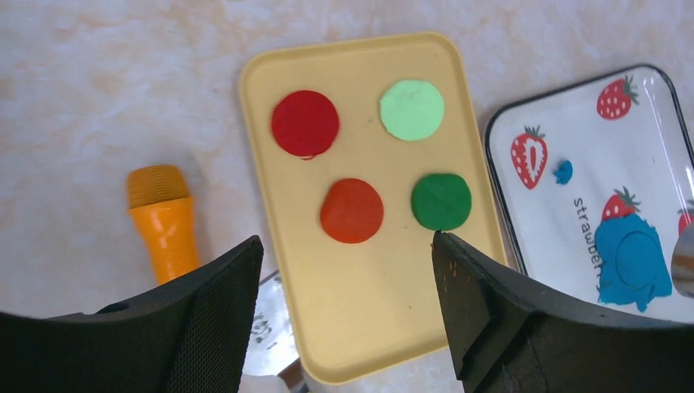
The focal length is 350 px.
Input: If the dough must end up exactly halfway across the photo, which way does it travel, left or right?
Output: left
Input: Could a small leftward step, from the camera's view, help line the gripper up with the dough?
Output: no
